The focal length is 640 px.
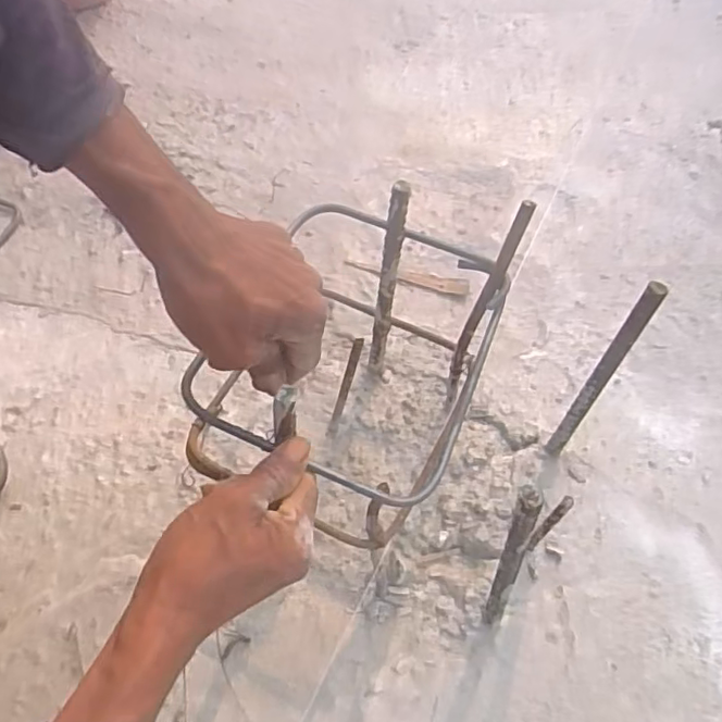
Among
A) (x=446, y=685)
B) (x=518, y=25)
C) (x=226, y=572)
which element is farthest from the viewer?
(x=518, y=25)

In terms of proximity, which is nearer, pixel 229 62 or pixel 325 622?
pixel 325 622

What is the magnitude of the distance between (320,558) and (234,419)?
16.6cm

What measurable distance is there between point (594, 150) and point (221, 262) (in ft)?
2.527

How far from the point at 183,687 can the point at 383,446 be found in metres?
0.264

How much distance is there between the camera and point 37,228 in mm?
761

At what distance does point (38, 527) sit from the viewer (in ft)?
1.815

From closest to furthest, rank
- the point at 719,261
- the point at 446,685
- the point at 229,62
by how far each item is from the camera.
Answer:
the point at 446,685
the point at 719,261
the point at 229,62

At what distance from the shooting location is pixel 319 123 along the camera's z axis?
91.4 cm

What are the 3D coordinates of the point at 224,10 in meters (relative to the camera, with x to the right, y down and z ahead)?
(-0.234, -0.602, 1.091)

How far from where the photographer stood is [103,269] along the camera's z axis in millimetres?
743

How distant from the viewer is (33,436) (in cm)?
60.0

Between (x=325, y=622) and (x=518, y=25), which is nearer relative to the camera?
(x=325, y=622)

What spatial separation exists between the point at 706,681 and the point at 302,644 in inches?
13.01

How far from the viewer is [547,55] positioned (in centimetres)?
109.8

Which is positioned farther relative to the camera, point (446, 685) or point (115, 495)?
point (115, 495)

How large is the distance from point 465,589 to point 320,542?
0.430 ft

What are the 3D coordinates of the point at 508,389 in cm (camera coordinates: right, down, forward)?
(15.6, 3.0, 67.1)

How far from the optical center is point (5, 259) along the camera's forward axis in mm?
727

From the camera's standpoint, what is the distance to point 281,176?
833mm

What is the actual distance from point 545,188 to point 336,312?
373mm

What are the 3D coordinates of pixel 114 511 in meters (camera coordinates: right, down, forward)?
(-0.218, 0.133, 0.563)

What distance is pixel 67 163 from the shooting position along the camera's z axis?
0.312 m
